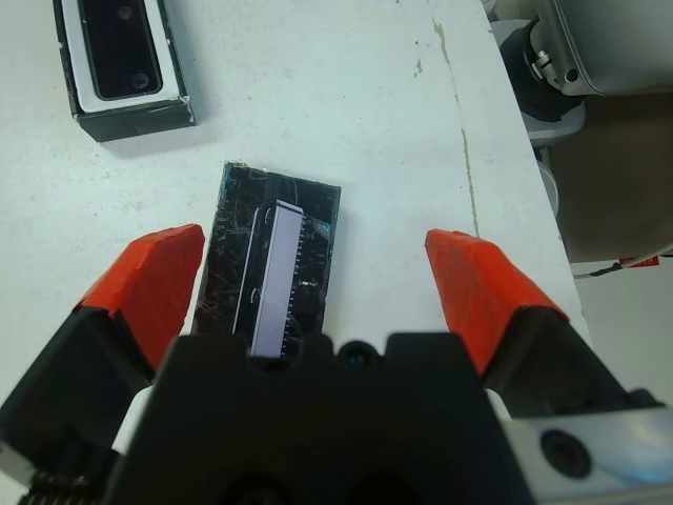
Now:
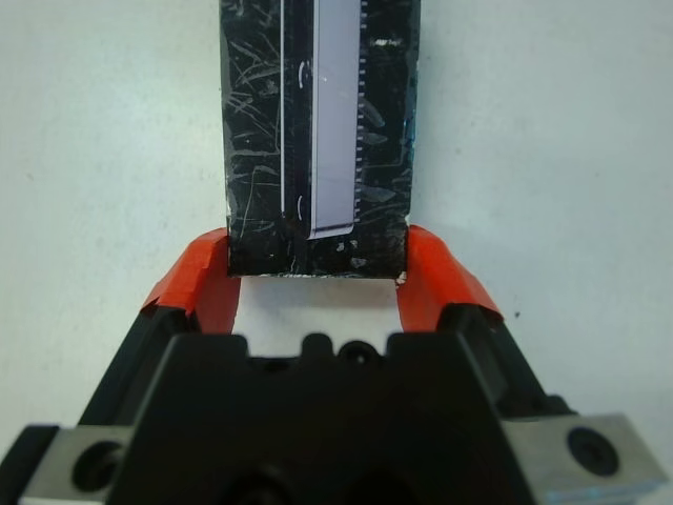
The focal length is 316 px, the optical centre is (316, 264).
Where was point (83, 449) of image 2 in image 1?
on the gripper
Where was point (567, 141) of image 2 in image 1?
[320, 78]
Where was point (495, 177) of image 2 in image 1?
[279, 111]
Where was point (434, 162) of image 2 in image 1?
[234, 110]
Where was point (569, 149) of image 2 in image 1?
[323, 83]
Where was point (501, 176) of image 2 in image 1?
[283, 110]
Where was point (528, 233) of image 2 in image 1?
[312, 144]
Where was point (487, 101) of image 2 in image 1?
[259, 61]
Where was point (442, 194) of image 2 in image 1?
[245, 130]
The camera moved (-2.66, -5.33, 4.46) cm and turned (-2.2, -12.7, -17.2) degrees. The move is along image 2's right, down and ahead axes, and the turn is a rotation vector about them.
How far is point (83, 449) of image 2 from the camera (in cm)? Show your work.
In image 1: it moves with the camera, so can't triangulate
Estimated depth ~ 4.7 cm
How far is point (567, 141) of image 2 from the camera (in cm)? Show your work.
In image 1: (320, 78)
Lens distortion: small
Corrected for the turn = (320, 78) rotated by (2.2, 12.7, 17.2) degrees = (453, 73)
Disparity in x = 453 - 567 = -114 px
Pixels from centre = 453 - 316 = 137 px
Depth = (focal length * move right - pixels from centre * move ahead) / disparity = (316 * (-2.66) - 137 * 4.46) / (-114) = (-840.56 - 611.02) / (-114) = -1451.58 / (-114) = 12.7 cm
